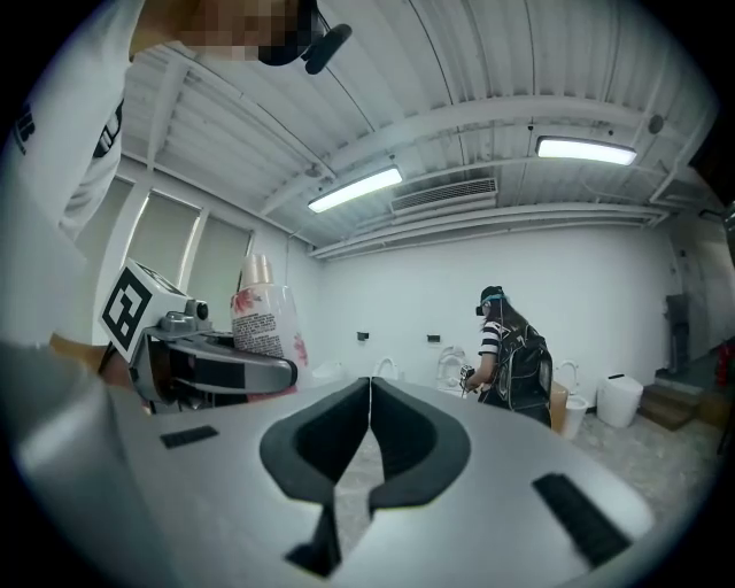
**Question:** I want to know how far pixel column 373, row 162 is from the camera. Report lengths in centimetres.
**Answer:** 168.4 cm

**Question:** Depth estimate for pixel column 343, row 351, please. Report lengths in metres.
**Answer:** 3.071 m

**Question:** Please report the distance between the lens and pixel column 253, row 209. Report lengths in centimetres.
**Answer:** 219.8 cm

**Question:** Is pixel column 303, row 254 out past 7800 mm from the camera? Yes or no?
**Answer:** no

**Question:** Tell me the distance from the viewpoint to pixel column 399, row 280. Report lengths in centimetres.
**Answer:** 280.2 cm

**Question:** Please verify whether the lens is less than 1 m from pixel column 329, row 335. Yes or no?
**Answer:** no

